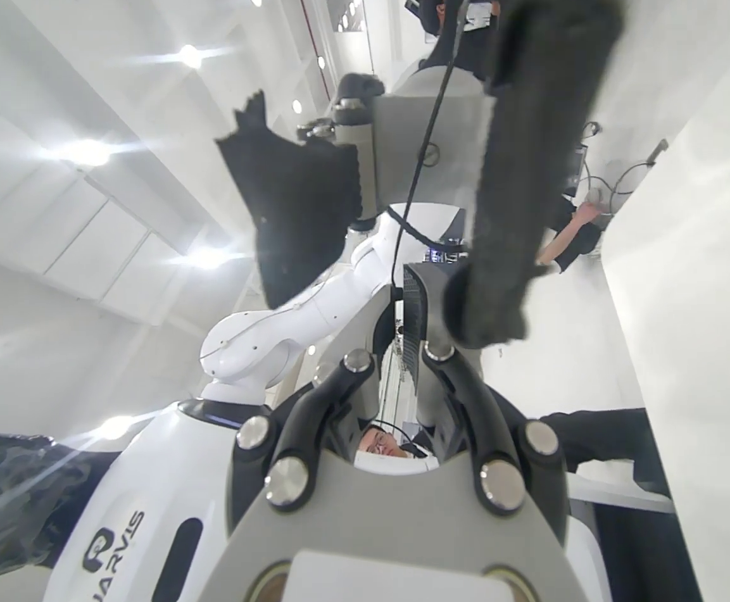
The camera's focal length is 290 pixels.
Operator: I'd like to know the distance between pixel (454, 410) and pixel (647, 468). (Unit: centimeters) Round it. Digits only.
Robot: 99
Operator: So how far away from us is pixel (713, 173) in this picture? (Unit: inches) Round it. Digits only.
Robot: 8
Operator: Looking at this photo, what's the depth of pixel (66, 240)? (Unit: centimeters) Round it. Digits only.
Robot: 332
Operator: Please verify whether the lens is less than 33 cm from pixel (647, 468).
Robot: no
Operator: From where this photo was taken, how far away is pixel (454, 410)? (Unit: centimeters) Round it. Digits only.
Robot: 7
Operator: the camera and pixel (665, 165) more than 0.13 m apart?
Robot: yes
